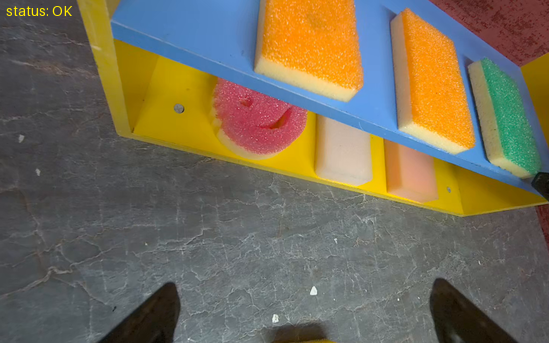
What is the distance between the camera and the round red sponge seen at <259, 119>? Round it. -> Around 10 inches
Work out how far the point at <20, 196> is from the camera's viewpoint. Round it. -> Around 9 inches
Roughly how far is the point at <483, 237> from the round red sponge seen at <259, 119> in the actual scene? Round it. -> Around 18 inches
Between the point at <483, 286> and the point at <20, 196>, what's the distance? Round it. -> Around 23 inches
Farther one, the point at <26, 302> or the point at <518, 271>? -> The point at <518, 271>
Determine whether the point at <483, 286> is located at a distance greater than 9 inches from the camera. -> Yes
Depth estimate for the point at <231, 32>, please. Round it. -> Around 6 inches
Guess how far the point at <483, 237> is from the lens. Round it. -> Around 17 inches
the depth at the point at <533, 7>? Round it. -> Around 18 inches
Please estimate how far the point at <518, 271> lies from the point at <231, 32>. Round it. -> Around 24 inches
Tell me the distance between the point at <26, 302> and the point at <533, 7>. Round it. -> Around 34 inches
